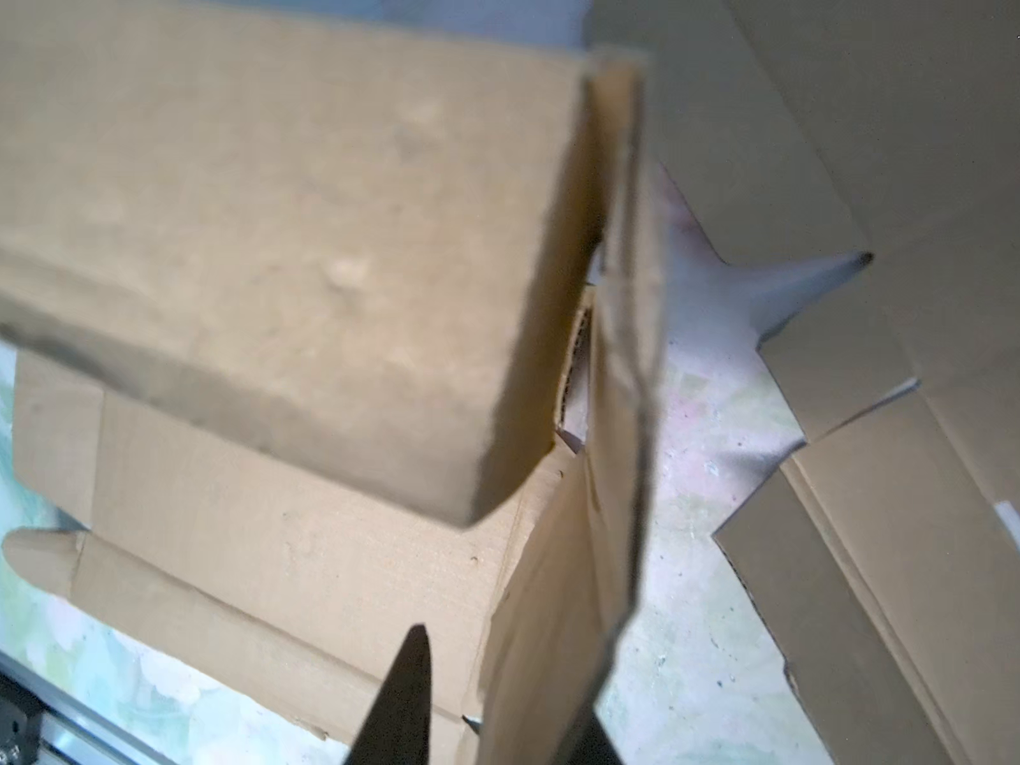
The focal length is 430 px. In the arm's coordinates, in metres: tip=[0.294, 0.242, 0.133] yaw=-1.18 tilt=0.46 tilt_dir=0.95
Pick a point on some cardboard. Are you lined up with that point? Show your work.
Cardboard: at (882, 120)
Spot straight below the gripper: (532, 488)
Gap right in the picture ≈ 0.129 m
Gap up in the picture ≈ 0.140 m
Picture right, in the arm's axes = (cos(yaw), sin(yaw)) = (cos(-1.18), sin(-1.18)) = (0.381, -0.925)
Picture up, in the arm's axes = (-sin(yaw), cos(yaw)) = (0.925, 0.381)
Move = gap right × picture right + gap up × picture up = 0.129 × (0.381, -0.925) + 0.140 × (0.925, 0.381) = (0.179, -0.066) m
Target = tip + move = (0.294, 0.242) + (0.179, -0.066) = (0.473, 0.176) m
Length of the move = √(0.179² + (-0.066)²) = 0.191 m
Lined up (within 0.02 m)? 0.191 ≥ 0.02, so no
